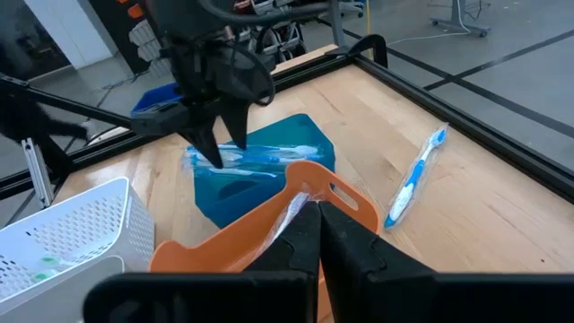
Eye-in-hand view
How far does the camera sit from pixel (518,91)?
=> The camera is 70.3 in from pixel (518,91).
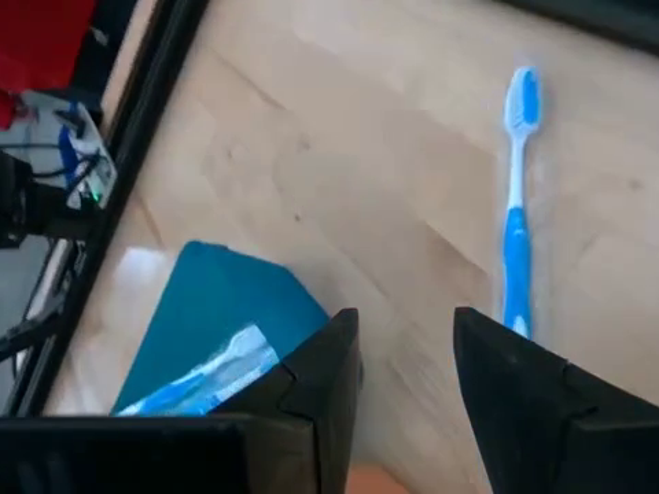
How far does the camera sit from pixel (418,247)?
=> The camera is 9.3 in from pixel (418,247).
